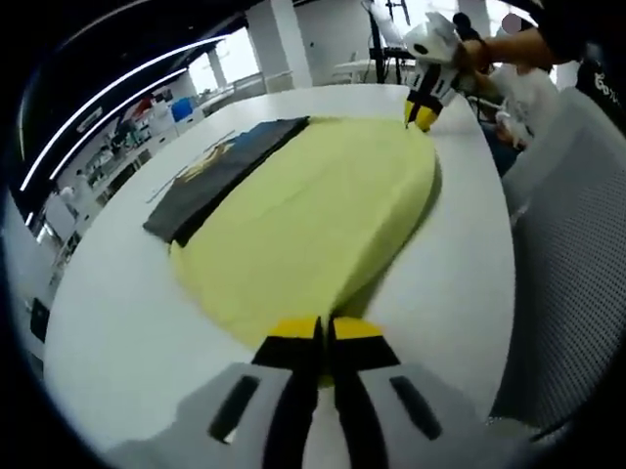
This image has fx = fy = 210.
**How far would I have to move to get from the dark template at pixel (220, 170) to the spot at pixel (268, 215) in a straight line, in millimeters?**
172 mm or so.

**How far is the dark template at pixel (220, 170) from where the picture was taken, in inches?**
It's 11.9 in away.

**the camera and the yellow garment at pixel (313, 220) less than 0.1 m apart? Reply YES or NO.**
NO.

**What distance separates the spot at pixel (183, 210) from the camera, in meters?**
Somewhere near 0.247 m.

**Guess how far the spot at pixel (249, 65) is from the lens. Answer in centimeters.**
It's about 378.5 cm away.

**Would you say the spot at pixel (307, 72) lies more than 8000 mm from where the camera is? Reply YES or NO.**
NO.

